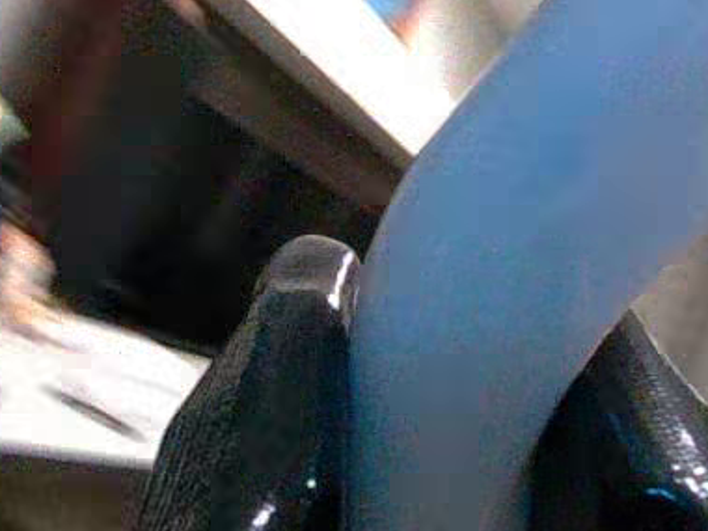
Ranking pixel <517, 340> and pixel <94, 420> by depth, the farther comes out as pixel <94, 420>.
Pixel <338, 520> lies at roughly 2.3 in from the camera.
The camera sees pixel <230, 381> at a depth of 2.5 in.
A string stretched from pixel <457, 190> to pixel <338, 520> would measure 1.1 in.
Measured from the camera, pixel <584, 455> is 2.5 in away.
In this image, the depth of pixel <429, 498> is roughly 2.7 in.
